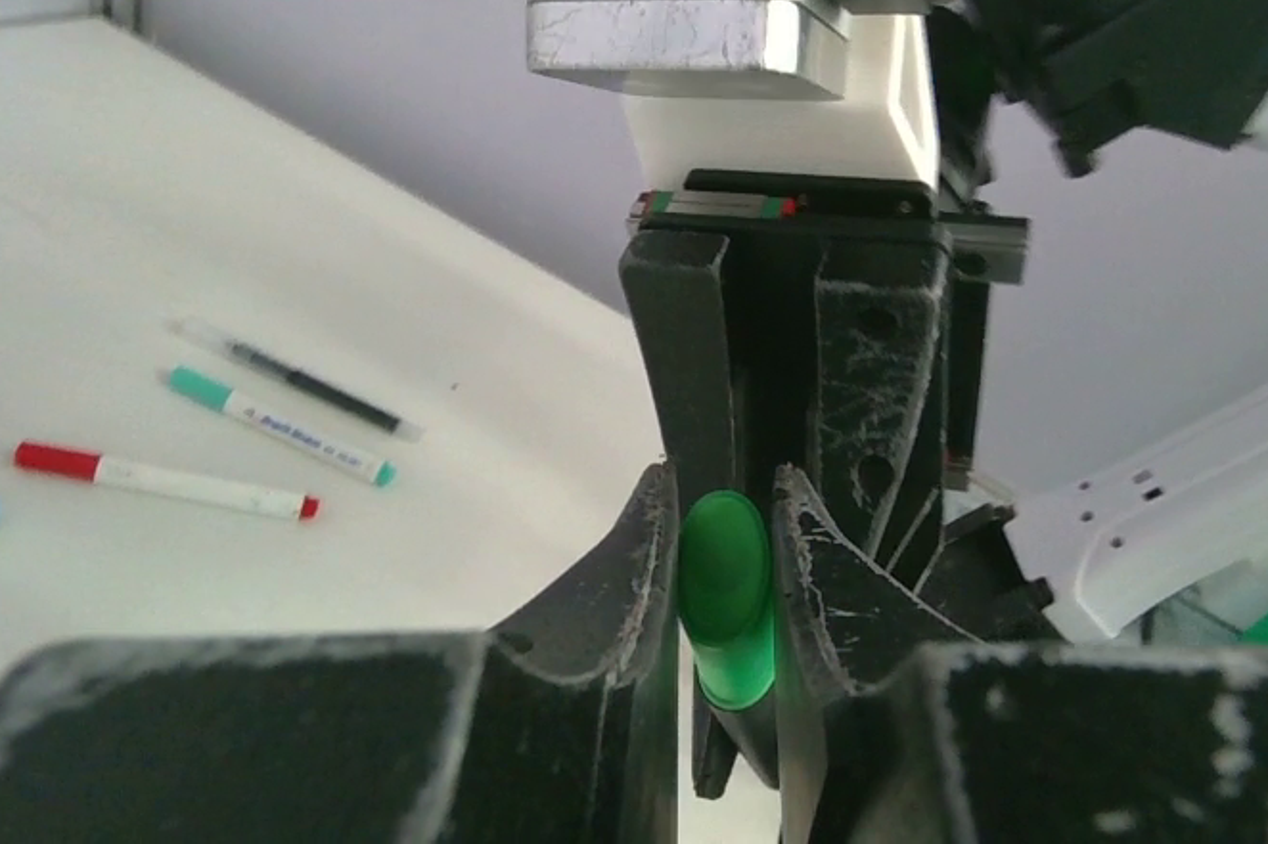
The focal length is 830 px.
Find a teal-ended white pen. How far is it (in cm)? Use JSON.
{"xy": [203, 389], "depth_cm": 39.8}
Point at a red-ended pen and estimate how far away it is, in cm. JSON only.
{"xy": [52, 460], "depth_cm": 33.7}
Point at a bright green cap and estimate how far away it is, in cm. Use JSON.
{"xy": [723, 580], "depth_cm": 11.7}
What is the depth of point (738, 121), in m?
0.15
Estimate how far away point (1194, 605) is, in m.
0.71
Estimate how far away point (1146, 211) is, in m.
0.59
